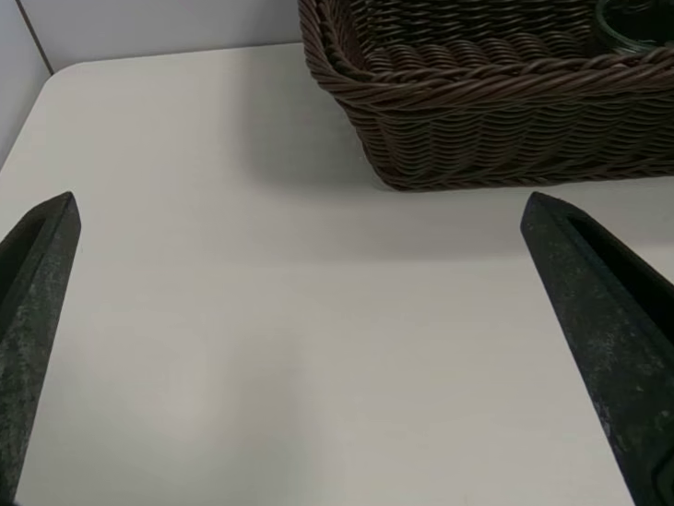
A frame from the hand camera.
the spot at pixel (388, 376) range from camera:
11.0 inches
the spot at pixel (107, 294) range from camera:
12.3 inches
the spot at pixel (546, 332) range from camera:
11.4 inches
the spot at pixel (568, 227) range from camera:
4.3 inches
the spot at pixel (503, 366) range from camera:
11.0 inches
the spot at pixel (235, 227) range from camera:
13.3 inches
